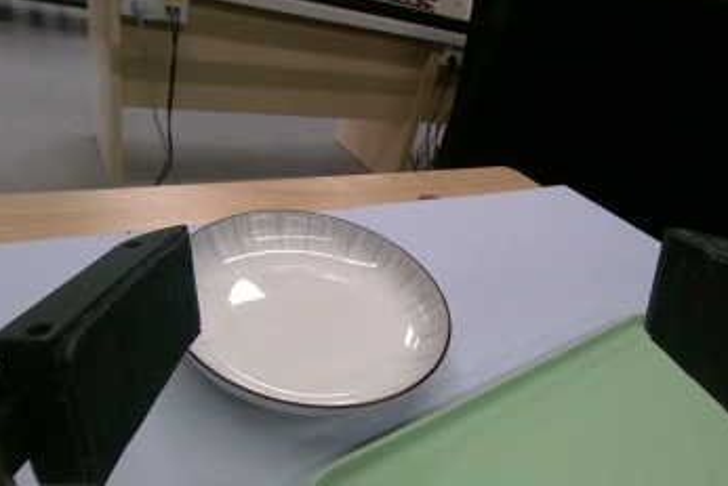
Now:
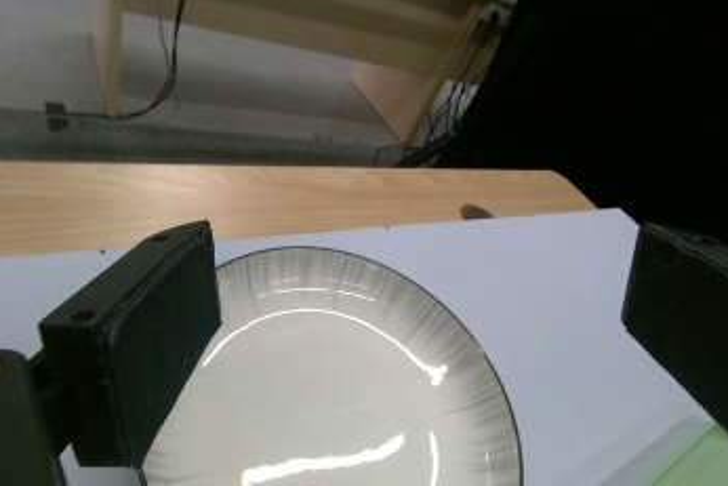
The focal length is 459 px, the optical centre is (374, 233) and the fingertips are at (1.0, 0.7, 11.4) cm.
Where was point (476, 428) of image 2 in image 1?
[418, 317]
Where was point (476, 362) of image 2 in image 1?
[416, 275]
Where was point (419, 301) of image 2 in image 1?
[370, 240]
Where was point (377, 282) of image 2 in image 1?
[336, 232]
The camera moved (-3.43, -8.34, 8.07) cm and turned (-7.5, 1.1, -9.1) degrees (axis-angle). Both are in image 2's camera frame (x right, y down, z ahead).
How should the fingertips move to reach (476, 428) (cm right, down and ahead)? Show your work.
Same point in image 1: (418, 317)
Lens distortion: small
Corrected for the turn = (418, 317) rotated by (7.5, -1.1, 9.1) degrees = (400, 261)
Disparity in y = 261 - 428 = -167 px
Pixels from centre = 261 - 233 = 28 px
Depth = (focal length × move down - pixels from centre × move ahead) / disparity = (459 × (-8.34) - 28 × 8.07) / (-167) = (-3828.06 - 225.96) / (-167) = -4054.02 / (-167) = 24.3 cm
Right of the camera = (x - centre x) × depth / focal length = (476 - 374) × 24.3 / 459 = 5.4 cm
Down from the camera = (y - centre y) × depth / focal length = (428 - 233) × 24.3 / 459 = 10.3 cm
From the fingertips = (right, down, depth) - fingertips = (5.4, 10.3, 24.3) - (1.0, 0.7, 11.4) = (4.4, 9.6, 12.9) cm
If I closed now, would that point be between the fingertips? no
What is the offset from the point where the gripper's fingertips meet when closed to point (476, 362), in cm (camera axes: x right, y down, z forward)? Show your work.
Same point in image 1: (416, 275)
Lens distortion: small
Corrected for the turn = (416, 275) rotated by (7.5, -1.1, 9.1) degrees = (405, 220)
Disparity in y = 220 - 362 = -142 px
Pixels from centre = 220 - 233 = -13 px
Depth = (focal length × move down - pixels from centre × move ahead) / disparity = (459 × (-8.34) - (-13) × 8.07) / (-142) = (-3828.06 - (-104.91)) / (-142) = -3723.15 / (-142) = 26.2 cm
Right of the camera = (x - centre x) × depth / focal length = (476 - 374) × 26.2 / 459 = 5.8 cm
Down from the camera = (y - centre y) × depth / focal length = (362 - 233) × 26.2 / 459 = 7.4 cm
From the fingertips = (right, down, depth) - fingertips = (5.8, 7.4, 26.2) - (1.0, 0.7, 11.4) = (4.8, 6.7, 14.8) cm
If I closed now, would that point be between the fingertips? no
